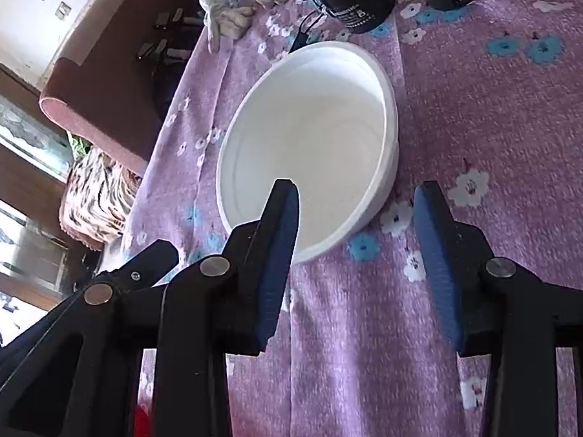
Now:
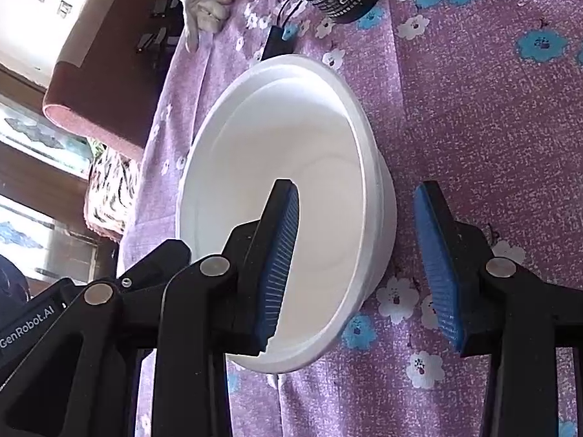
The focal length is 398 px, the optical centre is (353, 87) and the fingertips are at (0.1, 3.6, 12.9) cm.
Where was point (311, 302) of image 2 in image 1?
[321, 224]
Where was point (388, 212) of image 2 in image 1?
[393, 154]
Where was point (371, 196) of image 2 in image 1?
[387, 140]
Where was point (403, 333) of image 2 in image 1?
[401, 241]
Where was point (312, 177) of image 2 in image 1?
[331, 138]
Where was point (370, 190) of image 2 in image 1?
[387, 136]
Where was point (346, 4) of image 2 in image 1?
[363, 17]
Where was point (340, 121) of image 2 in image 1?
[364, 92]
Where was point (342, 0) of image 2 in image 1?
[361, 14]
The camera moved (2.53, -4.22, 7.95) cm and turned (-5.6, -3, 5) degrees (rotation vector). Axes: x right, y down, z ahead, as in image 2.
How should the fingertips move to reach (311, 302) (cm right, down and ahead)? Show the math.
In image 1: (321, 224)
Lens distortion: too large to triangulate
Estimated depth: about 18.5 cm
Right of the camera: about -2.2 cm
Down from the camera: about 11.2 cm
Offset = (right, down, depth) - fingertips = (-2.2, 11.2, 18.5) - (0.1, 3.6, 12.9) = (-2.3, 7.6, 5.6) cm
Would closing now pinch that exact spot? no
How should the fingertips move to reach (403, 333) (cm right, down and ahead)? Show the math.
In image 1: (401, 241)
Lens distortion: too large to triangulate
Estimated depth: about 15.0 cm
Right of the camera: about 2.2 cm
Down from the camera: about 10.8 cm
Offset = (right, down, depth) - fingertips = (2.2, 10.8, 15.0) - (0.1, 3.6, 12.9) = (2.1, 7.2, 2.1) cm
Would closing now pinch that exact spot? no
